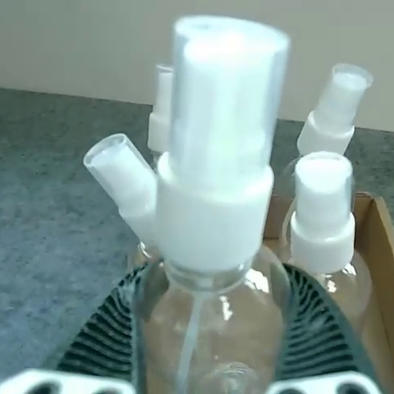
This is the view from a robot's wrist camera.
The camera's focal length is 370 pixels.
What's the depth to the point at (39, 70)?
534 mm

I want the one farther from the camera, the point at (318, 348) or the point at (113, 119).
the point at (113, 119)

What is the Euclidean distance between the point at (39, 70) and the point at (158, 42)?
206 mm

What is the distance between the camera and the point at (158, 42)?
423 mm

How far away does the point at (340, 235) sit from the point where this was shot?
121 mm

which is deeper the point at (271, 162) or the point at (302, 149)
the point at (271, 162)

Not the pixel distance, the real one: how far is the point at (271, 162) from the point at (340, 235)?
241 mm

